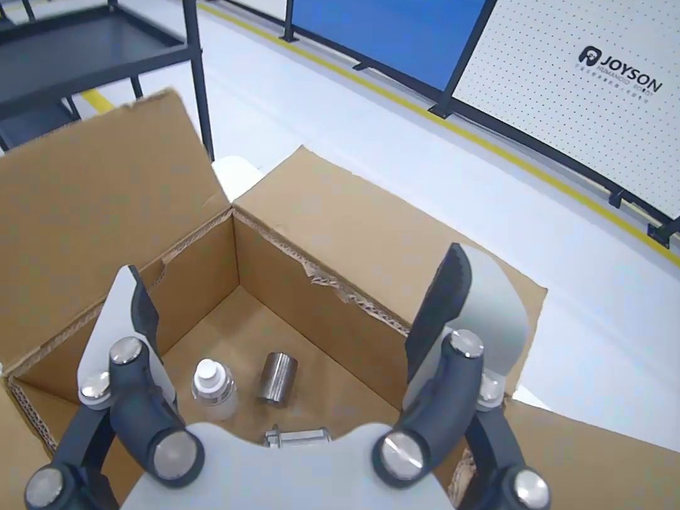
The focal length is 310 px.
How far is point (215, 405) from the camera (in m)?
0.297
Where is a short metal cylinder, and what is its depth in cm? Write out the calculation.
Location: (279, 379)
Endpoints: (261, 375), (294, 383)
Span in pixels = √((294 − 261)² + (383 − 375)²) = 34 px
Physical span ≈ 3.7 cm
Distance from the camera = focal length × physical span ÷ span in pixels = 310 × 3.7 ÷ 34 = 33.7 cm
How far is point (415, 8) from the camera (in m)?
1.939
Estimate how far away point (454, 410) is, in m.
0.065
